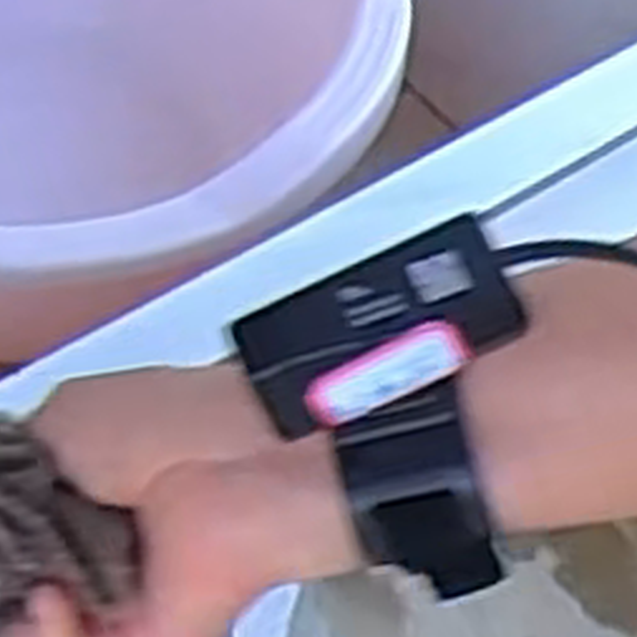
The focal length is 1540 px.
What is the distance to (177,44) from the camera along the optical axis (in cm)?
87.7

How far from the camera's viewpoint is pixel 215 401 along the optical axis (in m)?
0.423

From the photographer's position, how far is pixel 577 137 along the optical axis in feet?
2.095

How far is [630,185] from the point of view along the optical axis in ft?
2.196

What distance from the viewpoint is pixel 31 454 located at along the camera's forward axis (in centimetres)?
45.6

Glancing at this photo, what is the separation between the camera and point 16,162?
893 millimetres

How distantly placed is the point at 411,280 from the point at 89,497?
128 mm

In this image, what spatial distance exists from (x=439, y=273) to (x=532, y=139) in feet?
0.873

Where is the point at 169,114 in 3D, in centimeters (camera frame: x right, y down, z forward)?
(-8.7, -11.9, 89.7)

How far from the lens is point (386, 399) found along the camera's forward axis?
0.390 m

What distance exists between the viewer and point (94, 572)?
0.440 m

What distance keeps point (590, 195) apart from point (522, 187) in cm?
4.3

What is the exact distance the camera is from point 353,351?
1.229 feet

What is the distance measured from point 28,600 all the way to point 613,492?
16.1cm

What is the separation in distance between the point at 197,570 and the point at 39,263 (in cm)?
21.3

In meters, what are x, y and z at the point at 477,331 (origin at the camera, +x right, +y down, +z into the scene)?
(0.038, 0.003, 0.383)

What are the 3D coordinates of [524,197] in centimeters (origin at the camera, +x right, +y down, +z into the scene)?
(8.2, -4.8, 62.4)
